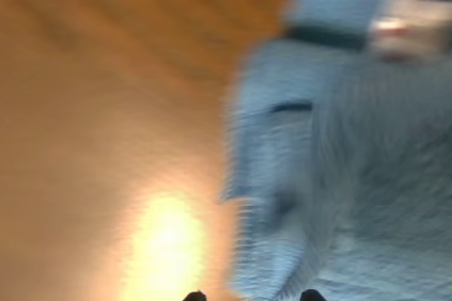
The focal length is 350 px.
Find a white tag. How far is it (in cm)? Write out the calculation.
Position in the image: (412, 25)
Endpoints: (370, 29), (451, 29)
Span in pixels = 451 − 370 = 81 px
Real span ≈ 2.6 cm
Depth = focal length × real span ÷ span in pixels = 350 × 2.6 ÷ 81 = 11.2 cm
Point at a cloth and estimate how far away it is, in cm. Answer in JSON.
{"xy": [412, 175], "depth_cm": 13.0}
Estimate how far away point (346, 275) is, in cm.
14.6
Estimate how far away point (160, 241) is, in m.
0.160
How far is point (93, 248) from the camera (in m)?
0.167
